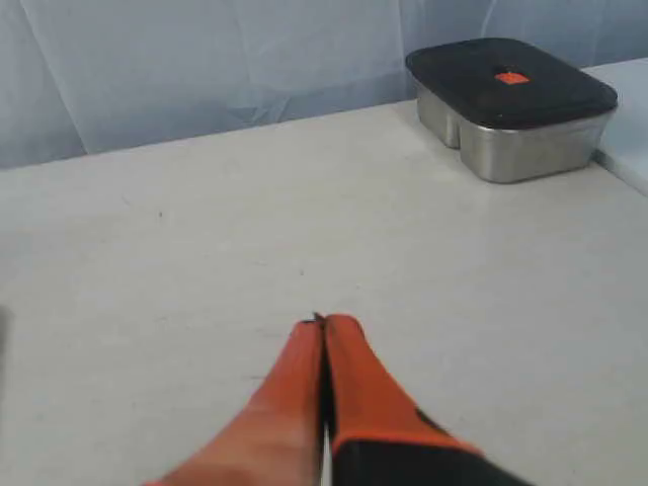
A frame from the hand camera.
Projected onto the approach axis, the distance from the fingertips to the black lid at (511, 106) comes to 367mm.
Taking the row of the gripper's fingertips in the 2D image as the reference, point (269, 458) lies below it.
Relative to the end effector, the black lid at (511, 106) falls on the right.
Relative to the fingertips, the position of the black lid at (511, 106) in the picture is higher.
